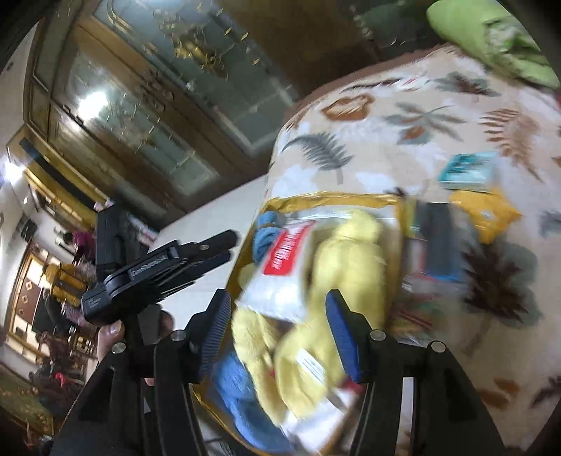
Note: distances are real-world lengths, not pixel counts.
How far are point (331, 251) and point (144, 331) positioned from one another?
180 millimetres

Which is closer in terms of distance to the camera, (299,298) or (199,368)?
(199,368)

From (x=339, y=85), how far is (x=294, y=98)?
54.3 centimetres

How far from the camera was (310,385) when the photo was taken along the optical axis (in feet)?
0.442

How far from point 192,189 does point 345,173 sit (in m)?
1.617

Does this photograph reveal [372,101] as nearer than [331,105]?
Yes

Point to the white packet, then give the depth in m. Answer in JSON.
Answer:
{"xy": [281, 274], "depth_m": 0.189}

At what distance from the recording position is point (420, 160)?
236 millimetres

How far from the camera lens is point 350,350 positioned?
0.073m

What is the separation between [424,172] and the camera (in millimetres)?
227

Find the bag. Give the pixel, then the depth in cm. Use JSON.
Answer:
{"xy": [337, 198], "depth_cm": 24.7}

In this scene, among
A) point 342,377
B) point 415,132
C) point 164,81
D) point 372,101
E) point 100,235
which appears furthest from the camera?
point 164,81

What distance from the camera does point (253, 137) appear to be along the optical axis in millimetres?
1206

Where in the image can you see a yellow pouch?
(487, 214)

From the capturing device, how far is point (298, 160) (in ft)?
1.335

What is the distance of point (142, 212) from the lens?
2117mm

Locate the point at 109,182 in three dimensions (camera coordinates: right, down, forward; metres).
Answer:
(-1.804, -0.587, 1.741)

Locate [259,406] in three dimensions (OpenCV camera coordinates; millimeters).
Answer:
(-20, 187, 186)

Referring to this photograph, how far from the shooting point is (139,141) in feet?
4.201

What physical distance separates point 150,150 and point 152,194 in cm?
57.6
